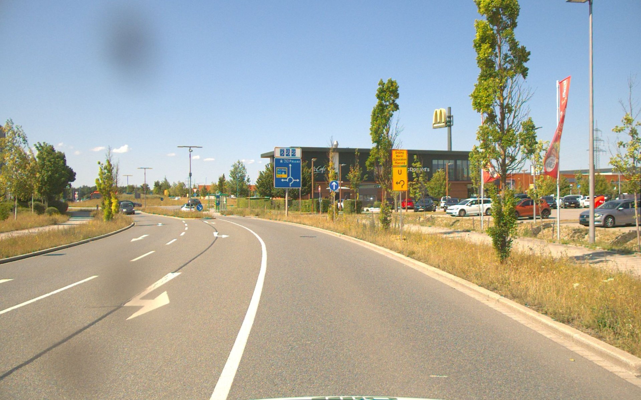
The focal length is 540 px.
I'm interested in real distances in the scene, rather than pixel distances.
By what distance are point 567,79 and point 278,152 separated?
97.7 feet

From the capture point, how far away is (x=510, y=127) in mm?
12030

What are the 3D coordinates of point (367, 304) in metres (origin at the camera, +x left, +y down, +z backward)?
(-0.61, 1.53, -8.01)

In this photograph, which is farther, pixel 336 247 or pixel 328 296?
pixel 336 247

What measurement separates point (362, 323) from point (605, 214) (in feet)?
89.1

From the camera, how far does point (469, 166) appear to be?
34464 millimetres

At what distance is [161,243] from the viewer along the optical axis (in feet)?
69.1

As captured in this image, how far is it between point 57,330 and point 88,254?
11.8 m

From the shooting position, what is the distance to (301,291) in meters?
9.22

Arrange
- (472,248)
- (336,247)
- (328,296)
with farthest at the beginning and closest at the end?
(336,247), (472,248), (328,296)

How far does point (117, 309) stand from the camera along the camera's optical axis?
25.2 ft

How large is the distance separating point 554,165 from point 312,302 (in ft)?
58.6

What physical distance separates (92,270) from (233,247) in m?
6.19

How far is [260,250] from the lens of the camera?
56.4ft

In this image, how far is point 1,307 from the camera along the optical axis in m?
8.18

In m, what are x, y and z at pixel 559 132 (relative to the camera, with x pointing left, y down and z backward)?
(-9.71, -2.57, -22.44)

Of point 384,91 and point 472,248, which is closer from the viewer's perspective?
point 472,248

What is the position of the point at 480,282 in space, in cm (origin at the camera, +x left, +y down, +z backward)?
(-281, 148, -977)

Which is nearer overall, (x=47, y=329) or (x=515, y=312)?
(x=47, y=329)

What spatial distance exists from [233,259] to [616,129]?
15.2m

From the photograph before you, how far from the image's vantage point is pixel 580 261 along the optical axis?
1284 cm

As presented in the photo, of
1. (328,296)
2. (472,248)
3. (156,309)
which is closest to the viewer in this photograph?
(156,309)

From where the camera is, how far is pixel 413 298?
8.64 meters
